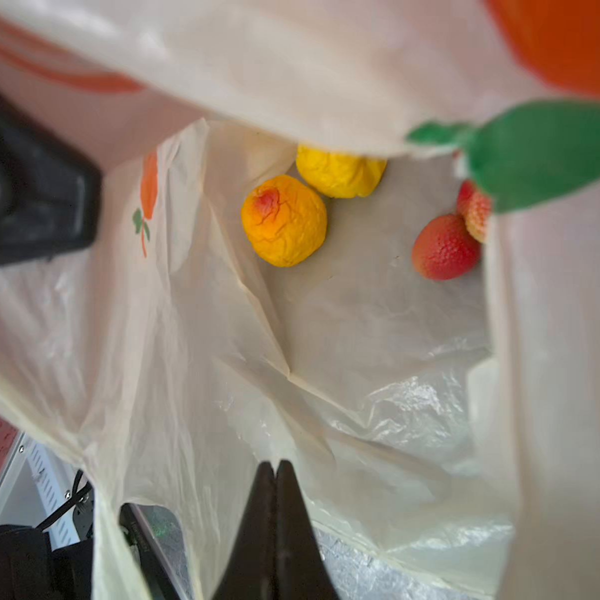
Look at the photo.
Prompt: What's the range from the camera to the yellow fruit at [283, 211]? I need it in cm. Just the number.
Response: 22.4

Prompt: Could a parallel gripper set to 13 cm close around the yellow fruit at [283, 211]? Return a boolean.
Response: True

